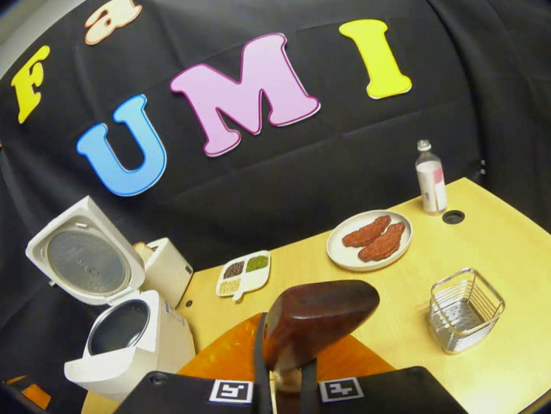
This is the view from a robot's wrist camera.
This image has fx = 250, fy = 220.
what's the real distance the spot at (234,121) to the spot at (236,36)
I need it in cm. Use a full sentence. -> The straight-line distance between the spot at (234,121) and the spot at (236,36) is 29.5 cm.
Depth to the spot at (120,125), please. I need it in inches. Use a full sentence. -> Along the camera's viewing axis, the spot at (120,125) is 24.4 in out.
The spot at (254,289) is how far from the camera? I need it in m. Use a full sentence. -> The distance between the lens and the spot at (254,289) is 0.566 m.
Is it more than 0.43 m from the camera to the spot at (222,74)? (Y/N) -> Y.
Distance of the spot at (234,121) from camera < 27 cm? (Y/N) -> N.
